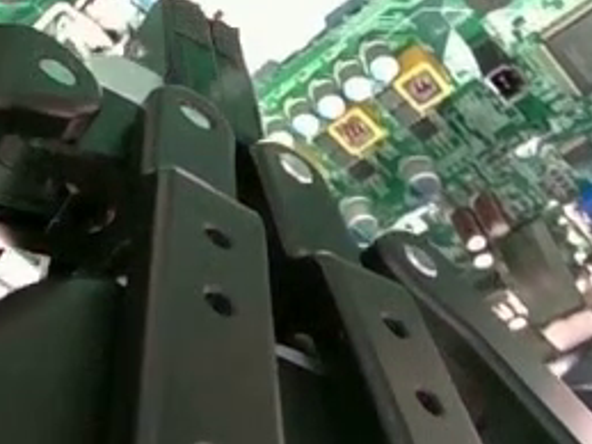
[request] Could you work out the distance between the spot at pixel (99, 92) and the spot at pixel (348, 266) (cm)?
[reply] About 4.0 centimetres, straight-line.
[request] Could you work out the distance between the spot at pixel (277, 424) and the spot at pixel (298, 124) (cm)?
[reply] About 14.5 centimetres, straight-line.
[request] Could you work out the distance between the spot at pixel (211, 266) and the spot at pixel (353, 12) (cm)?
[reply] About 12.6 centimetres, straight-line.
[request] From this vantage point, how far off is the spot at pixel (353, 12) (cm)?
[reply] I'd say 20.7 centimetres.
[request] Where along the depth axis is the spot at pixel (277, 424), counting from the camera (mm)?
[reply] It's 79 millimetres away.
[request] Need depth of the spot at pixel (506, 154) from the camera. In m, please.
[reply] The camera is 0.243 metres from the spot at pixel (506, 154).
